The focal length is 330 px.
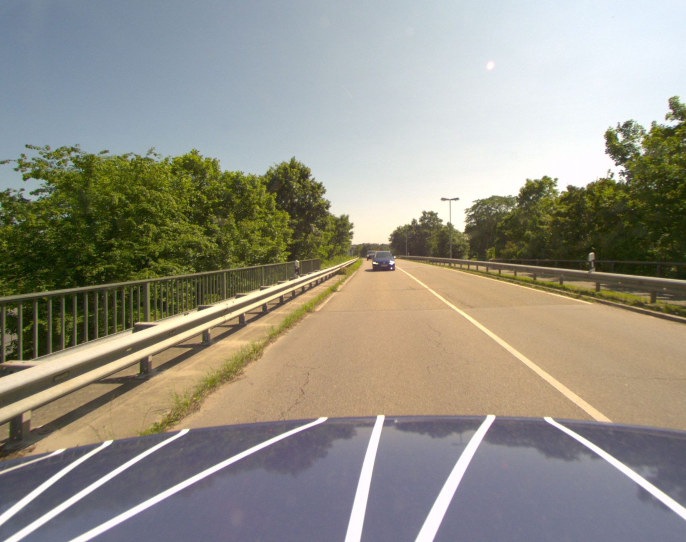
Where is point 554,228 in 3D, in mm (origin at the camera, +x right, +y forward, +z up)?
(13008, 18456, 2596)

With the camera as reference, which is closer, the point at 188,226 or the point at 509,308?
the point at 509,308

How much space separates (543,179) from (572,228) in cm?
1276

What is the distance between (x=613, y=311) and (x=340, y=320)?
22.4 feet

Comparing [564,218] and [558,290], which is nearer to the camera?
[558,290]

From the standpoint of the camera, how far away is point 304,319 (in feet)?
26.3

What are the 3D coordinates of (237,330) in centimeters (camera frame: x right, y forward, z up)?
(-203, 684, -116)

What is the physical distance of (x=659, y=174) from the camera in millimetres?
11444

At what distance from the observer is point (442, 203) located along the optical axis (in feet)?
96.1

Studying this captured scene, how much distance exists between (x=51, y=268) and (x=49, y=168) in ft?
10.3

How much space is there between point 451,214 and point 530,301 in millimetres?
20709

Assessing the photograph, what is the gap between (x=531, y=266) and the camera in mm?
23122

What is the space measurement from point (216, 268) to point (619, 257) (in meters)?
17.4

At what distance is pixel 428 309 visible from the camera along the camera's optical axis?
9.62 metres

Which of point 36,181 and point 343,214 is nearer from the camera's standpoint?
point 36,181

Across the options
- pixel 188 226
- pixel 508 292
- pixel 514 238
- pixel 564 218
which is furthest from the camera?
pixel 514 238

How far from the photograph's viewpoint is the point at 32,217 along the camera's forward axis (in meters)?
9.55

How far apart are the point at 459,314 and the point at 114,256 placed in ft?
33.3

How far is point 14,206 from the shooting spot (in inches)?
450

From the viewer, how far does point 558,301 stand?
9.57m

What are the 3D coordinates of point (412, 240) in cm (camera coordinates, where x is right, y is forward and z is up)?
(1676, 7461, 719)

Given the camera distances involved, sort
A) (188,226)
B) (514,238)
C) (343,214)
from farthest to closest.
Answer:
(343,214) → (514,238) → (188,226)

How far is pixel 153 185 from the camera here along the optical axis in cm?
1307
